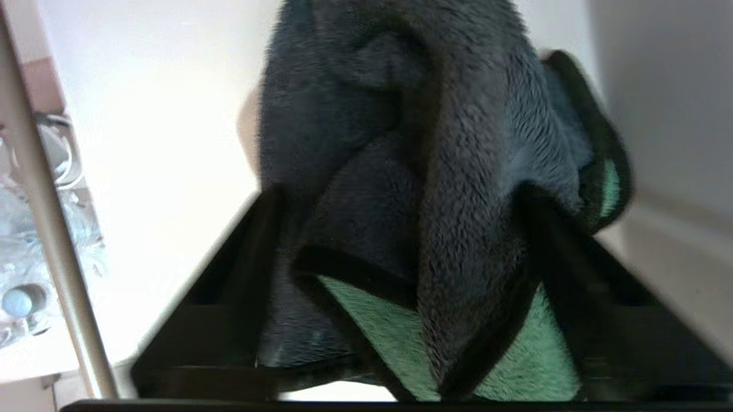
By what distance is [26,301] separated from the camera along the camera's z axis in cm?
43.1

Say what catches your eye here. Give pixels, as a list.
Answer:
- towel [435, 171]

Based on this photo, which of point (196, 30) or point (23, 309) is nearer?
point (196, 30)

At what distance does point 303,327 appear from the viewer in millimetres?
115

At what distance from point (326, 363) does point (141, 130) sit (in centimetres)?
12.8

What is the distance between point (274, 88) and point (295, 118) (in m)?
0.01

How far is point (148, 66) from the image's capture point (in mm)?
157

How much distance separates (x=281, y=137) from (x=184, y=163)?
89 mm

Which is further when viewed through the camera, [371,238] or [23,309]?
[23,309]

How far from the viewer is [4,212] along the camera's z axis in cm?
44.0

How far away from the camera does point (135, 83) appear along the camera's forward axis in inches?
6.22

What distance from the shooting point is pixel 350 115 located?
105 millimetres

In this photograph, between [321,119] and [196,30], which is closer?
[321,119]

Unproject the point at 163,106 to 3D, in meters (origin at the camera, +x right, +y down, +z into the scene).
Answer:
(-0.089, -0.046, 0.161)

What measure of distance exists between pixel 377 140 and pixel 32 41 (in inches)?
6.45

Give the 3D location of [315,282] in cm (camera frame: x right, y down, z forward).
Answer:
(-1.4, 2.0, 10.5)

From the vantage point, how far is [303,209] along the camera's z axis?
0.11m

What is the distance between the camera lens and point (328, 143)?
0.11 m
